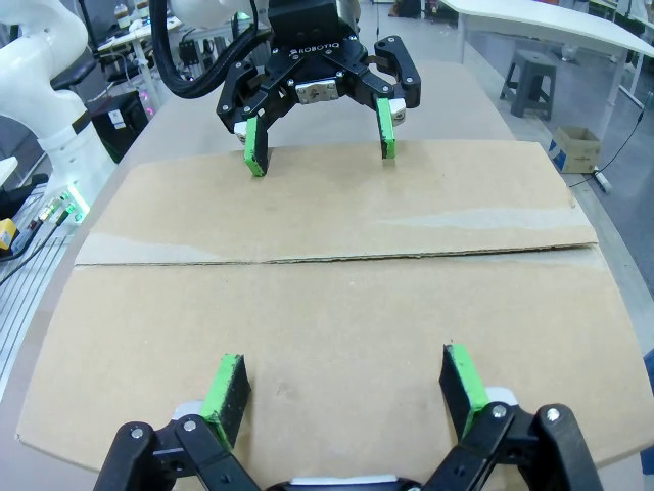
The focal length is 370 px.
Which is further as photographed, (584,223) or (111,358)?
(584,223)

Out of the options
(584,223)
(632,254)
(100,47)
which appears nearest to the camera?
(584,223)

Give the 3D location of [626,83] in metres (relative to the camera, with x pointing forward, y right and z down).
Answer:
(2.476, 2.917, -1.653)

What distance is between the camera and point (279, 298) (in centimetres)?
18.9

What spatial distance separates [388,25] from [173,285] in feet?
13.842

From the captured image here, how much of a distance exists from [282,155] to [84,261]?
0.537 ft

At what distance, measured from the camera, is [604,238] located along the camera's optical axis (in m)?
1.354

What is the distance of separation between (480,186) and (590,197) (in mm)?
1794

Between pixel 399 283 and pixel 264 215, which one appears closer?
pixel 399 283

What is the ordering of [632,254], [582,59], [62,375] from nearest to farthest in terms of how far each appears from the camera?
[62,375] → [632,254] → [582,59]

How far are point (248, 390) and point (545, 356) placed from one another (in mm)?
127

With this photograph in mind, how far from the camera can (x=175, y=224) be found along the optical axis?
232 millimetres

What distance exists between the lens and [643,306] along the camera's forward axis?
43.36 inches

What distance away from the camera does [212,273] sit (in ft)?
0.664

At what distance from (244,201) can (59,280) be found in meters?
0.292

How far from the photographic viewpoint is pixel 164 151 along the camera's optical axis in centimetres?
50.7

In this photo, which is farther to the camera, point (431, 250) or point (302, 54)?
point (302, 54)

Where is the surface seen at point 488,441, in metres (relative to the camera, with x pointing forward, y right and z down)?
(0.079, 0.041, 0.047)

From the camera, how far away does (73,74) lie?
181.5cm

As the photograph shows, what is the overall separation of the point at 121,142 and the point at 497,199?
2037 mm

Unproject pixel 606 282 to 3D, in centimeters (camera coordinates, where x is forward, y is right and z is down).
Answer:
(16.6, 15.6, 1.7)

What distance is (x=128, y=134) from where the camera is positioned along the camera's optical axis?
5.620 ft

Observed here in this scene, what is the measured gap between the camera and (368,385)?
142 mm
